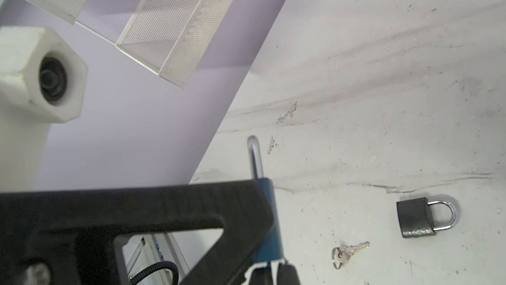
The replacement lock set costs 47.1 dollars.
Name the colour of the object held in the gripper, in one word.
Blue
Identify whether the grey padlock at x=422, y=217 is left or right of the gripper in the image.
right
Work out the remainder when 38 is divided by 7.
The remainder is 3.
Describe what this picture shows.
A black gripper holds a blue object with a metal shackle above a marked white surface, where a dark grey padlock and some small keys are lying.
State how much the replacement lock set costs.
The replacement lock set costs 47.1 dollars.
what's the forward distance to the grey padlock at x=422, y=217 from the fingertips along the gripper's axis
(Unit: centimeters)
about 14 cm
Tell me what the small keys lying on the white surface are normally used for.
They are normally used for opening locks.
